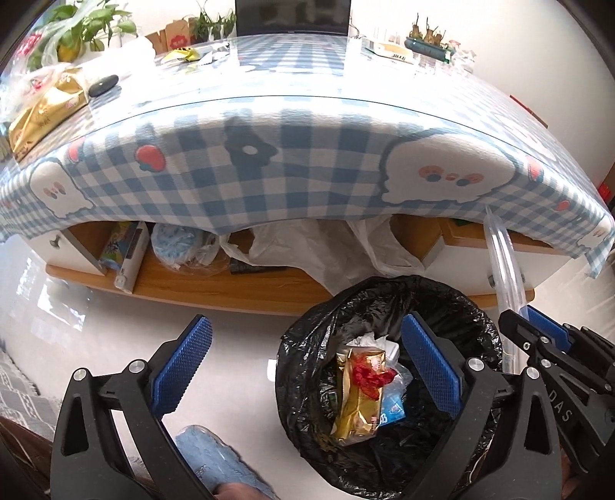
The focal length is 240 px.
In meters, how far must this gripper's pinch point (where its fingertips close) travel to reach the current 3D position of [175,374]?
0.078

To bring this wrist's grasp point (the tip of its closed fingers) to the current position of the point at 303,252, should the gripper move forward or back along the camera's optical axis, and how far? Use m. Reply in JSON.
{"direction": "forward", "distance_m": 0.180}

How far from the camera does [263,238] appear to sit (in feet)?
1.109

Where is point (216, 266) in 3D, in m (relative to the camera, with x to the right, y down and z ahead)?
(-0.148, 0.023, 0.373)

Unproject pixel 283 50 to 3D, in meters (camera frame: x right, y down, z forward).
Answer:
(-0.026, -0.246, 0.211)

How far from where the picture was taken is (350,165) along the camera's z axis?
121 mm

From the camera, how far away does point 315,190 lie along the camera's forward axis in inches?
5.46

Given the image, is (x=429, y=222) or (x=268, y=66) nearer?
(x=268, y=66)

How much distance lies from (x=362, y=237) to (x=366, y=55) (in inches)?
9.88

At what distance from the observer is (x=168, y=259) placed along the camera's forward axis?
33.7 cm

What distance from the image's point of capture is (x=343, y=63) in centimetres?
17.3

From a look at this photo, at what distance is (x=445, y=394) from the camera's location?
6.1 centimetres

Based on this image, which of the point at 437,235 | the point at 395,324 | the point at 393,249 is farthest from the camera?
the point at 395,324

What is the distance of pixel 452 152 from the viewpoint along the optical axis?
106 millimetres

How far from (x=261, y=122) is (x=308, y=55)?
0.567 ft

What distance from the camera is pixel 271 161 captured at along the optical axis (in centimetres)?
12.1

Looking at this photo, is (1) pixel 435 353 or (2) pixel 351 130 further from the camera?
(2) pixel 351 130

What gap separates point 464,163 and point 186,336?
17.0 centimetres

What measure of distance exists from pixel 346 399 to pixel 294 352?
0.176 m

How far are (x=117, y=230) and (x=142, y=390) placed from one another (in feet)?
1.514

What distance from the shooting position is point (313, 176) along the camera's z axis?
13.0 cm

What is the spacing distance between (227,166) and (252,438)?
48.4cm

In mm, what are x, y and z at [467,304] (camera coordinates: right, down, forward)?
(218, 70, 258)

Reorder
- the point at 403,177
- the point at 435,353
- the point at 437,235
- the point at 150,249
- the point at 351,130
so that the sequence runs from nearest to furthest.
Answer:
the point at 435,353
the point at 351,130
the point at 403,177
the point at 437,235
the point at 150,249

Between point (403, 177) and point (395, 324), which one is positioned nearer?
point (403, 177)

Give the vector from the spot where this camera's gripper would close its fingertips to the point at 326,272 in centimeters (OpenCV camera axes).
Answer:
(2.8, -0.9, 17.9)

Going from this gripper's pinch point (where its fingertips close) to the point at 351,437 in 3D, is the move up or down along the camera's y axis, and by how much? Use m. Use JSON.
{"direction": "down", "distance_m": 0.258}
